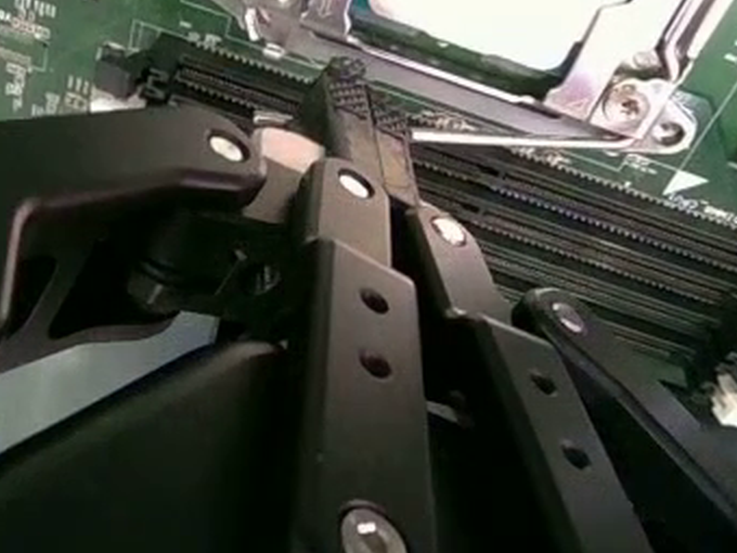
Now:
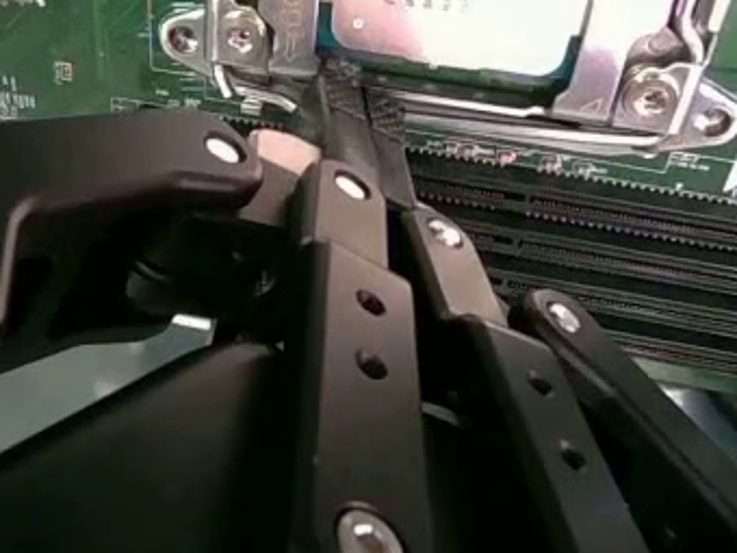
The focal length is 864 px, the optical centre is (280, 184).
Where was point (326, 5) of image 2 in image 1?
out of view
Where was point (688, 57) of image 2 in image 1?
[665, 76]
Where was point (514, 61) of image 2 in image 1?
[518, 54]
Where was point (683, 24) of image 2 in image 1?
[668, 48]
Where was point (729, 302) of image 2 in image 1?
[648, 289]
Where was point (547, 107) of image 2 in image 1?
[538, 98]
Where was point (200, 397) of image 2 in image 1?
on the gripper
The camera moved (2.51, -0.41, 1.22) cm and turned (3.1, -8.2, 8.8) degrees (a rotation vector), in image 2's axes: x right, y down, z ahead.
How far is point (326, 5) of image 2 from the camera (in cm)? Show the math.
Match in image 1: out of view, so can't triangulate
Depth by eye ≈ 14.3 cm
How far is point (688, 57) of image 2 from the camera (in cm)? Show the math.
Match in image 1: (665, 76)
Lens distortion: small
Corrected for the turn = (665, 76) rotated by (-3.1, 8.2, -8.8) degrees = (801, 45)
Disparity in x = 801 − 688 = 113 px
Pixels from centre = 801 − 280 = 521 px
Depth = (focal length × move right − pixels from centre × move ahead) / disparity = (864 × 2.51 − 521 × 1.22) / 113 = (2168.64 − 635.62) / 113 = 1533.02 / 113 = 13.6 cm
